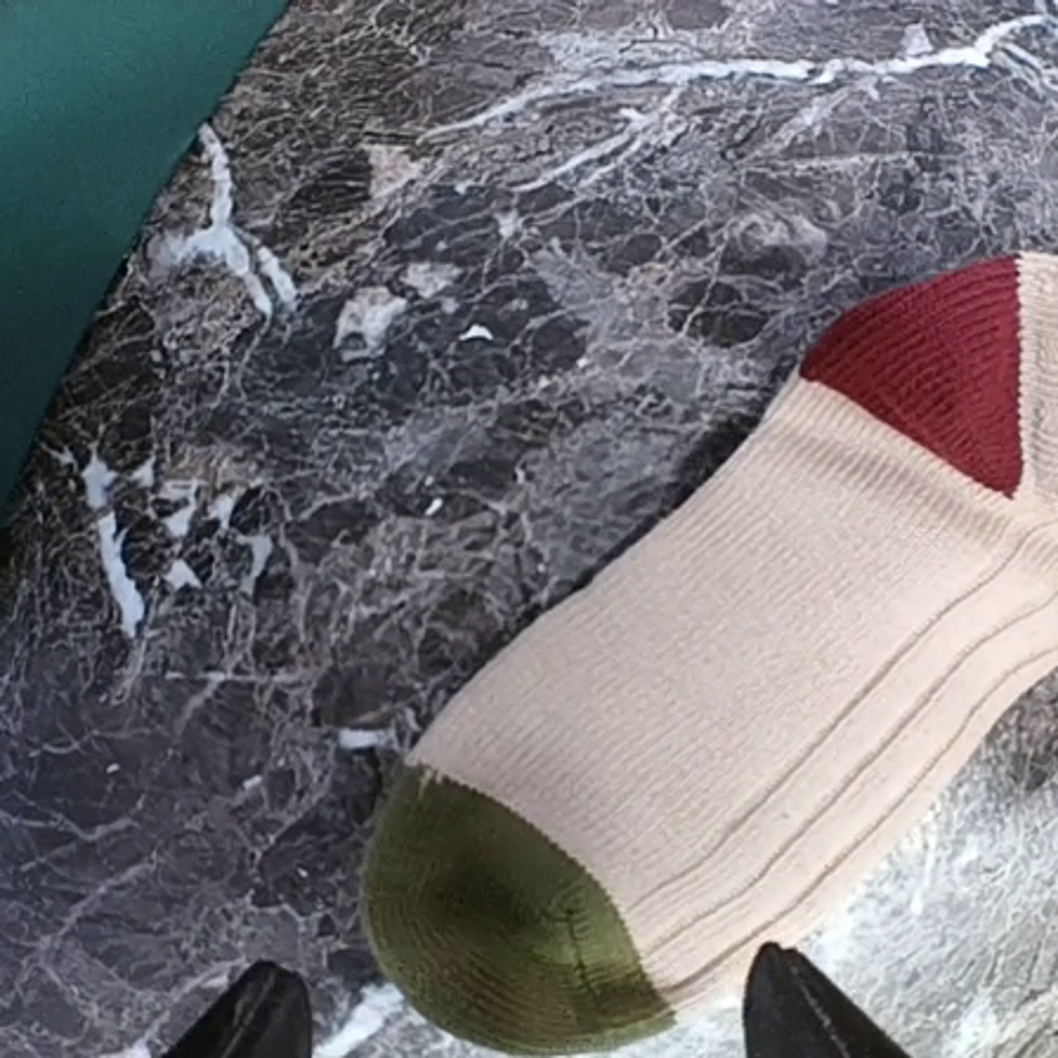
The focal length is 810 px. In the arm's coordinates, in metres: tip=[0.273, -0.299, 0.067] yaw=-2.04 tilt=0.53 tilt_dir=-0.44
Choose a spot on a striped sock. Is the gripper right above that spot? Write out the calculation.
Striped sock: at (1004, 447)
Spot straight below the gripper: (529, 889)
Error right in the picture ≈ 0.095 m
Error up in the picture ≈ 0.078 m
Picture right, in the arm's axes = (cos(yaw), sin(yaw)) = (cos(-2.04), sin(-2.04)) = (-0.452, -0.892)
Picture up, in the arm's axes = (-sin(yaw), cos(yaw)) = (0.892, -0.452)
Move = error right × picture right + error up × picture up = 0.095 × (-0.452, -0.892) + 0.078 × (0.892, -0.452) = (0.027, -0.120) m
New position = tip + move = (0.273, -0.299) + (0.027, -0.120) = (0.300, -0.419) m
Length of the move = √(0.027² + (-0.120)²) = 0.123 m
Lined up (within 0.02 m)? 0.123 ≥ 0.02, so no
